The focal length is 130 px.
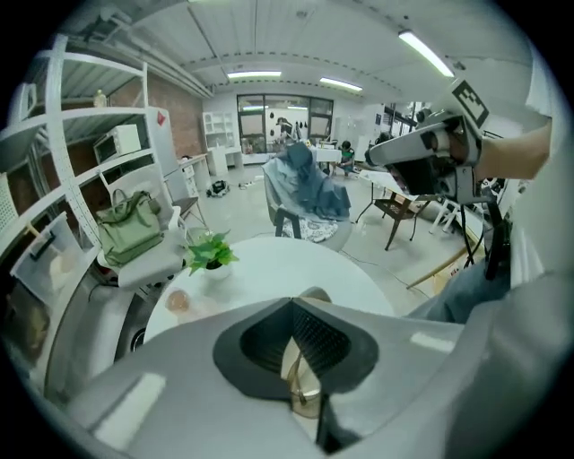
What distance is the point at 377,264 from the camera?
42.48 inches

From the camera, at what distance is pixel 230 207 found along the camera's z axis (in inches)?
75.15

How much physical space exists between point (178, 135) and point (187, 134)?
1.542ft

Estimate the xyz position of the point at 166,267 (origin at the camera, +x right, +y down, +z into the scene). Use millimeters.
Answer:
(-629, 191, 544)

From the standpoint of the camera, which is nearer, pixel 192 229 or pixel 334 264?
pixel 334 264

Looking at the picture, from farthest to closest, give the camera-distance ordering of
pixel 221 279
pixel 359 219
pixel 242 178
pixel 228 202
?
pixel 242 178
pixel 228 202
pixel 359 219
pixel 221 279

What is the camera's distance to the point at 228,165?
12.757ft

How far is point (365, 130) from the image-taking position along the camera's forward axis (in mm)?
3894

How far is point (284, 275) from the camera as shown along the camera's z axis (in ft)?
0.93

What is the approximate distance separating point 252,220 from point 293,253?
54.99 inches

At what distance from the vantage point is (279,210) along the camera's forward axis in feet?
1.97

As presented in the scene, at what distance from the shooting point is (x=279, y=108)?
10.922ft

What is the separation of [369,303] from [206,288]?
334 millimetres

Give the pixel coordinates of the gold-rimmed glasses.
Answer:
(303, 387)

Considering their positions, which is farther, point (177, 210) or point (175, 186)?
point (175, 186)

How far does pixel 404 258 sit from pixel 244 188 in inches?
106.88

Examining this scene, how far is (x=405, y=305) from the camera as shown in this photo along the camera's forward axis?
752 mm

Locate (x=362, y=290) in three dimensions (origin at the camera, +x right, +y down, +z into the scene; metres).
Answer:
(0.155, 0.124, 0.248)
